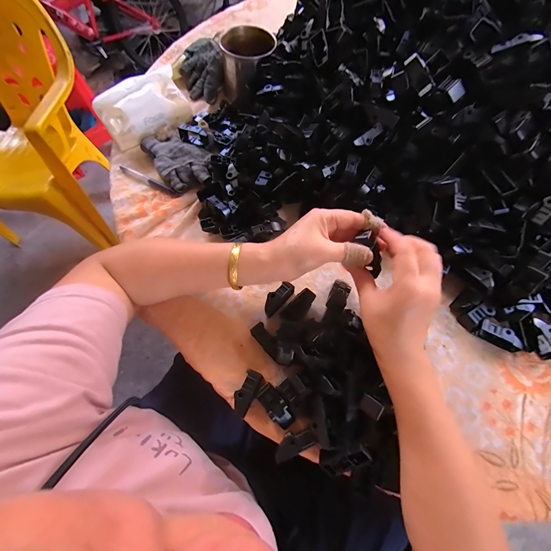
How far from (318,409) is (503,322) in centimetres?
26.1

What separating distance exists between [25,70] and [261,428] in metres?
1.493

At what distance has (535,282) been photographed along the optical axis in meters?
0.314

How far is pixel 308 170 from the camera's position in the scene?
0.390 meters

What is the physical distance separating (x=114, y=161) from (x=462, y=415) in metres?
0.616

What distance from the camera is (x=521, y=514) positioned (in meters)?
0.274

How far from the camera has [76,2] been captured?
4.940 ft

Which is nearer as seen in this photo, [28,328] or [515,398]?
[28,328]

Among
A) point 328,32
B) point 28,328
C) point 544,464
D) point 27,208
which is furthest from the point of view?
point 27,208

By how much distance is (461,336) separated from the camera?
0.345 metres

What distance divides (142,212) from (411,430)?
1.455 feet

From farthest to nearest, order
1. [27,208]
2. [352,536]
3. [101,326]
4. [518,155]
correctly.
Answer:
[27,208], [352,536], [518,155], [101,326]

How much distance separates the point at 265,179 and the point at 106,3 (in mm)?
2166

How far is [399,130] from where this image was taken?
1.207ft

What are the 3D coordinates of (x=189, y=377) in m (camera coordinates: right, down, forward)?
(-0.130, 0.155, 0.420)

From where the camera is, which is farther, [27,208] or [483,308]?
[27,208]

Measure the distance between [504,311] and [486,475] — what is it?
0.609ft

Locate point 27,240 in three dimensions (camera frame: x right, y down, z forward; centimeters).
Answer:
(-109.0, -15.5, 121.7)

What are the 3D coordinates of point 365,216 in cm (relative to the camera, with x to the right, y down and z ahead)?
(9.6, -6.3, 29.4)

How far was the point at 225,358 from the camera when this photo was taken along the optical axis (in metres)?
0.338

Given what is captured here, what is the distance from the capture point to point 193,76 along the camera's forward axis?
0.536 meters

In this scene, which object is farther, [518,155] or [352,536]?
[352,536]

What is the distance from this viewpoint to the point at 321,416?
0.921ft
